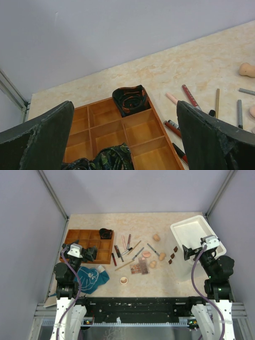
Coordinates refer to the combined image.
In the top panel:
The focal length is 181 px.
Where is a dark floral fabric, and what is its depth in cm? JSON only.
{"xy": [105, 166], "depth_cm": 34.7}
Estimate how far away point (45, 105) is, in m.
0.627
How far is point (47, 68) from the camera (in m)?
0.651
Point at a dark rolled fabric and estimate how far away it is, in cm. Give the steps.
Location: (131, 99)
Edges: (115, 104), (146, 94)
Apparent span = sqrt((146 - 115)**2 + (104 - 94)**2) = 33 px
Real span ~ 8.4 cm
Distance = focal length * real span / apparent span = 181 * 8.4 / 33 = 46.1 cm
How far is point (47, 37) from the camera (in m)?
0.590
